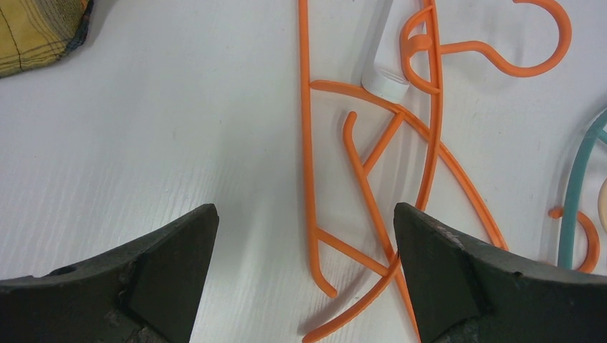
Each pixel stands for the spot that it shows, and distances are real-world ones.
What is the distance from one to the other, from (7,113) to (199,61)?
4.79 inches

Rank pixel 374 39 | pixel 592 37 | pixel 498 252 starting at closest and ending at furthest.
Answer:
pixel 498 252
pixel 374 39
pixel 592 37

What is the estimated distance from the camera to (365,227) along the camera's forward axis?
0.224 meters

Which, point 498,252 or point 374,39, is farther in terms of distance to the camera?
point 374,39

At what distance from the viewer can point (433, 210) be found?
0.767 ft

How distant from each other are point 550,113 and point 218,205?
0.285 meters

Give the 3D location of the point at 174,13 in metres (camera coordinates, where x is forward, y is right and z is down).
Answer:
(0.219, -0.091, -0.111)

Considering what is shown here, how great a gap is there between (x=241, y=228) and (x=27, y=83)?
6.48 inches

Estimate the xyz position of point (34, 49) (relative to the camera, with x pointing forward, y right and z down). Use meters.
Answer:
(0.193, -0.167, -0.076)

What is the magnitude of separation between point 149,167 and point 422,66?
0.712 feet

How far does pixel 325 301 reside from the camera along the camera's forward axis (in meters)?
0.214

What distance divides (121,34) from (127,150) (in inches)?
3.19

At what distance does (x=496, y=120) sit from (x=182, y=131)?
24.6 cm

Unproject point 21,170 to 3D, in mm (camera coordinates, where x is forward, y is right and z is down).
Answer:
(193, -175, -1)

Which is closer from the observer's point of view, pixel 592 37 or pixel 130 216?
pixel 130 216

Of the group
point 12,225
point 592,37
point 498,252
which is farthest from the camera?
point 592,37

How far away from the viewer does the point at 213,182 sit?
21.1 centimetres

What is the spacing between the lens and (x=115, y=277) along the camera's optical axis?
72mm

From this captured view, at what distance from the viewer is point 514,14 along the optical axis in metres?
0.266

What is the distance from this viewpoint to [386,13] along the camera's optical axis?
0.762 feet

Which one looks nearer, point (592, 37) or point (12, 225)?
point (12, 225)

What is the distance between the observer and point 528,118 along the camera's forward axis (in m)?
0.257

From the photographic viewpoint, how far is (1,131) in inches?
7.64
